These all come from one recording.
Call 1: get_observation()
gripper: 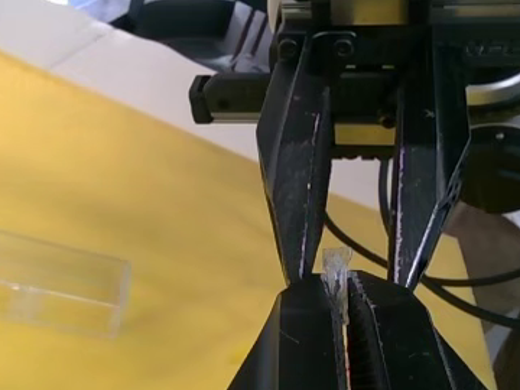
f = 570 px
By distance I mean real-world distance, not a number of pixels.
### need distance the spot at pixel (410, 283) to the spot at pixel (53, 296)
Around 221 millimeters.

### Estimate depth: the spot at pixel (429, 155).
Around 118 millimeters.

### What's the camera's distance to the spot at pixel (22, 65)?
Around 505 millimeters.

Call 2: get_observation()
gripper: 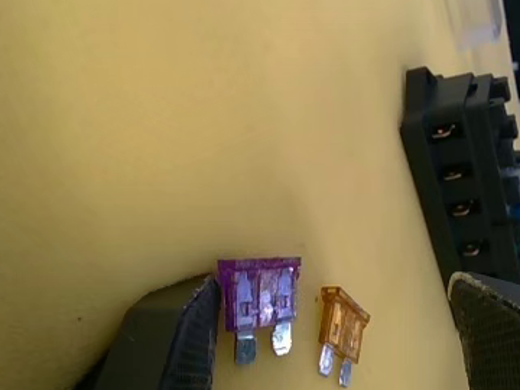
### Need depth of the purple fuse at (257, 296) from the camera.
Around 100 millimeters.

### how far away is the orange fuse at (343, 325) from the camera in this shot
Around 131 millimeters.

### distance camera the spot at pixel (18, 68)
Around 73 millimeters.

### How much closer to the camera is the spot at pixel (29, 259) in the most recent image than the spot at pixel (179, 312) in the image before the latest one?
238 millimeters.

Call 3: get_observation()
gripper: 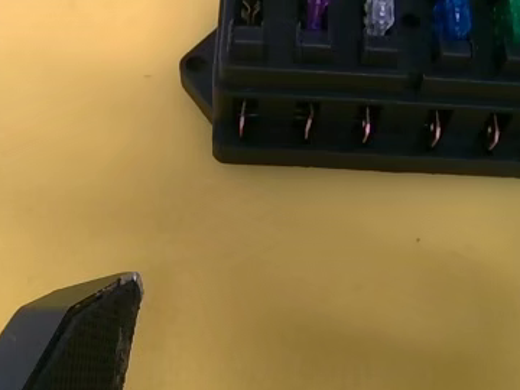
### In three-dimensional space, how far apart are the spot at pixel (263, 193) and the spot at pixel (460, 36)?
Around 58 millimeters.

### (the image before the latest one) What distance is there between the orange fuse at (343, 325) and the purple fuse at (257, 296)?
Around 39 millimeters.

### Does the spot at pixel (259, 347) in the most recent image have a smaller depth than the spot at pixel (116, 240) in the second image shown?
Nope.

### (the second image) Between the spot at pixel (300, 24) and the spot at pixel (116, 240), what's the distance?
Around 80 millimeters.

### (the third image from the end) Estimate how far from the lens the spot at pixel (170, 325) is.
Around 298 millimeters.

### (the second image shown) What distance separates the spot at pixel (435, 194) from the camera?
Around 202 millimeters.

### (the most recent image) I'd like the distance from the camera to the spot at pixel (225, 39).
Around 134 millimeters.

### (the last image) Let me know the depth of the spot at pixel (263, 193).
Around 145 millimeters.

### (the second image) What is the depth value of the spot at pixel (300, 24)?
Around 139 millimeters.

